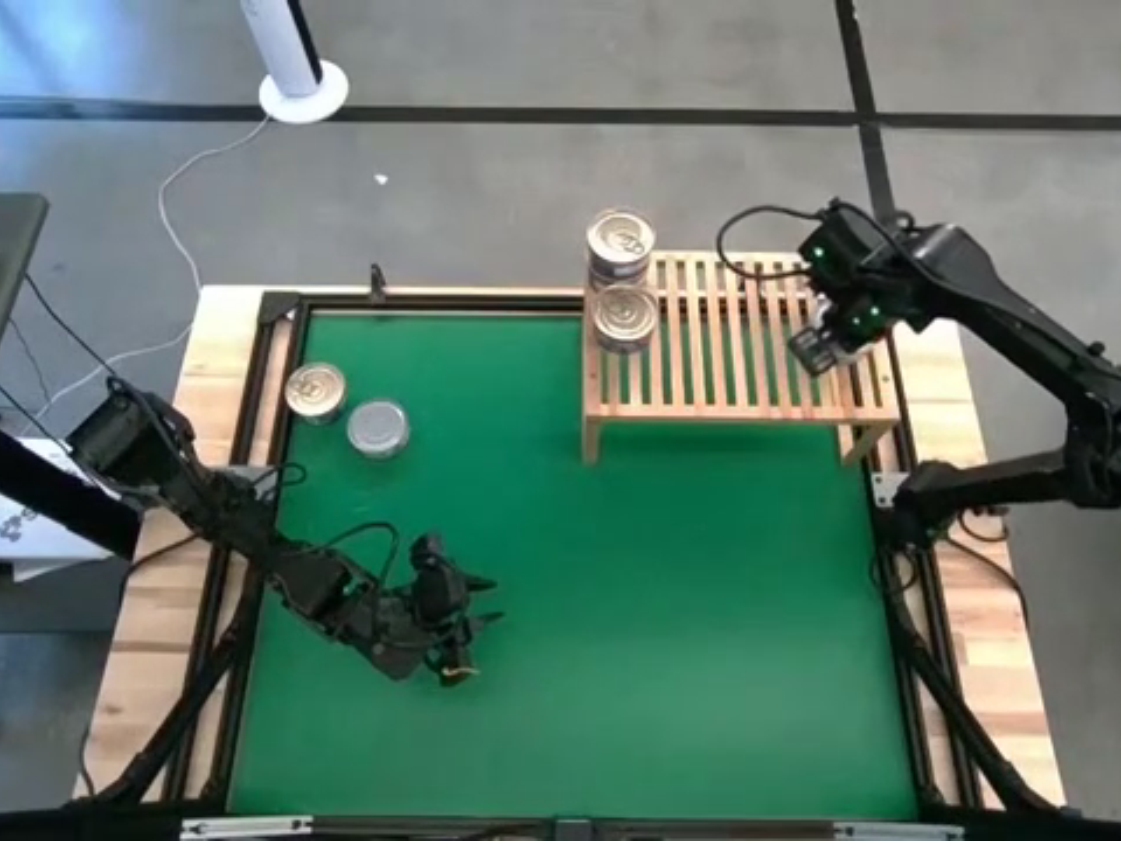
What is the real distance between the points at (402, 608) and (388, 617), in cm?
7.7
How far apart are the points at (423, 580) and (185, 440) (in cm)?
30.4
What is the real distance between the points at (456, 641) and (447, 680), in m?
0.04
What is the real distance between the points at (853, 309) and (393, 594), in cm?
61.0
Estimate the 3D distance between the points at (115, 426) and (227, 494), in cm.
11.2
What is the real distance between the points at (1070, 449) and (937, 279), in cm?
19.6
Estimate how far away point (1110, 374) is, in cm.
64.1
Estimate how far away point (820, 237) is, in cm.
76.6
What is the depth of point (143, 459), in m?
0.70
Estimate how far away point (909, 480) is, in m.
0.93
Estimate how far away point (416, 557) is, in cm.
92.5
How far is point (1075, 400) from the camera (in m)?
0.65
